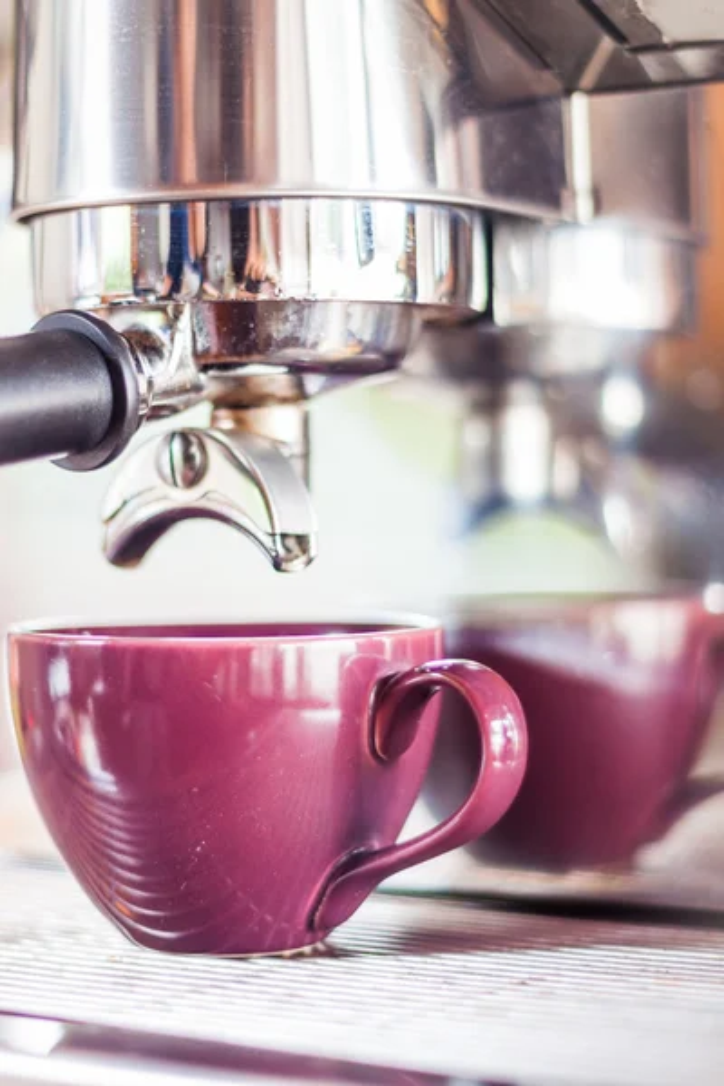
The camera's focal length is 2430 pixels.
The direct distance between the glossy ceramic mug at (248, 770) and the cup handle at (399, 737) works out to three centimetres.
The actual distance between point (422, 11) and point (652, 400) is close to eleven centimetres.
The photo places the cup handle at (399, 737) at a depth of fifty centimetres.
